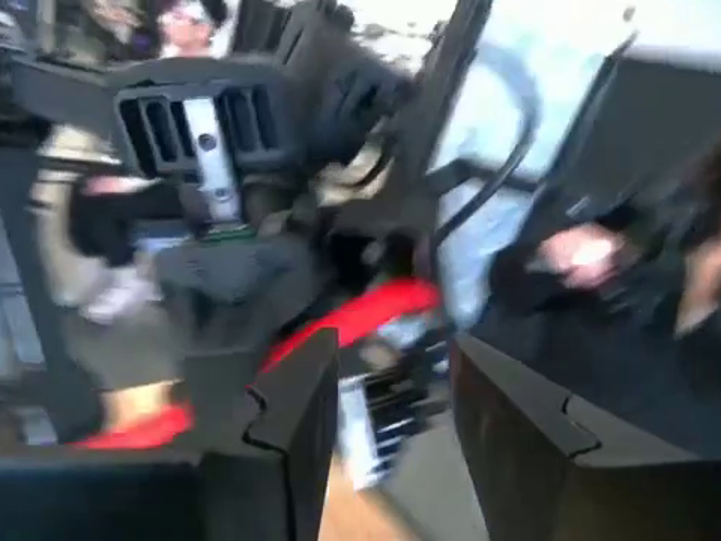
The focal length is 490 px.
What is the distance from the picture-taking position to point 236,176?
0.19 metres

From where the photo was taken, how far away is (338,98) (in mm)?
244

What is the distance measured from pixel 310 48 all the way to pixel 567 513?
22.9cm

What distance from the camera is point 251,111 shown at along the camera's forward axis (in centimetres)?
17.3

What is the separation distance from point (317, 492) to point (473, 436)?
0.04 m

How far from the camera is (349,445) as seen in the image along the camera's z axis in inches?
27.63

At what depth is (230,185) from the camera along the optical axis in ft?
0.61

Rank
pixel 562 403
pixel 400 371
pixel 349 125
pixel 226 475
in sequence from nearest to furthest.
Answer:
1. pixel 226 475
2. pixel 562 403
3. pixel 349 125
4. pixel 400 371

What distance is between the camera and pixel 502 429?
0.08 meters

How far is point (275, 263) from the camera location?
0.604ft

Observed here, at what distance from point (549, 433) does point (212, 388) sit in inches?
4.86

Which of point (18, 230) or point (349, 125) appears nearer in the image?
point (349, 125)

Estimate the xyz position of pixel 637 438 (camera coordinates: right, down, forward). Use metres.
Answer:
(0.036, 0.022, 0.062)

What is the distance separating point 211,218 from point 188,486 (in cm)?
16.6

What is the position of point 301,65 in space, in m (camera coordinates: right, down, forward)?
(-0.029, -0.099, 0.234)

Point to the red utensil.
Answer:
(353, 325)

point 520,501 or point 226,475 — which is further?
point 520,501

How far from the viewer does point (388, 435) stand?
2.755 feet
